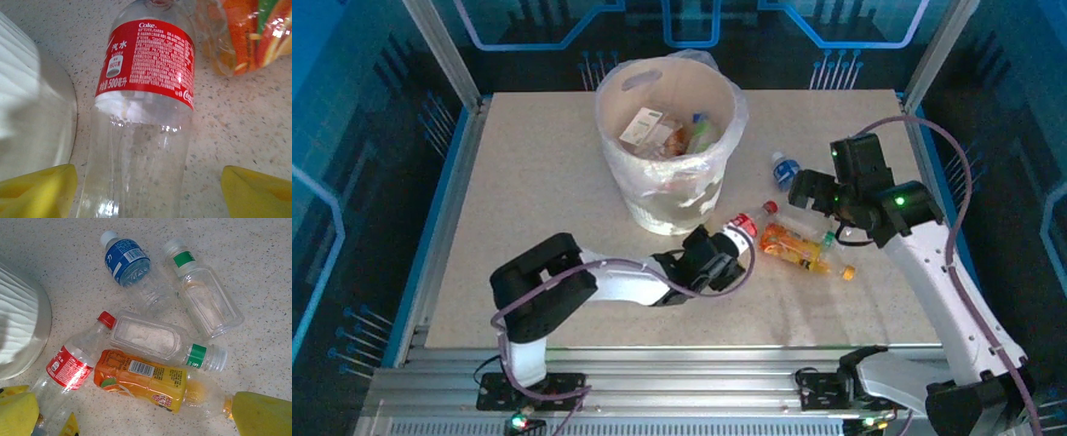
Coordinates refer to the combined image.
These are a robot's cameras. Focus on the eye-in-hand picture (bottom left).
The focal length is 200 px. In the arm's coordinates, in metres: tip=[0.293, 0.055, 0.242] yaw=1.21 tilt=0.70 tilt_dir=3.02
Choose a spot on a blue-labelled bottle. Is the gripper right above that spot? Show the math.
Blue-labelled bottle: pixel (128, 264)
Spot straight below the gripper: (159, 382)
Error right in the picture ≈ -0.040 m
Error up in the picture ≈ 0.170 m
Picture right, in the arm's axes = (cos(yaw), sin(yaw)) = (cos(1.21), sin(1.21)) = (0.353, 0.936)
Picture up, in the arm's axes = (-sin(yaw), cos(yaw)) = (-0.936, 0.353)
Move = error right × picture right + error up × picture up = -0.040 × (0.353, 0.936) + 0.170 × (-0.936, 0.353) = (-0.173, 0.023) m
Goal = tip + move = (0.293, 0.055) + (-0.173, 0.023) = (0.120, 0.078) m
Distance to move = √((-0.173)² + 0.023²) = 0.175 m
Lined up (within 0.02 m)? 0.175 ≥ 0.02, so no
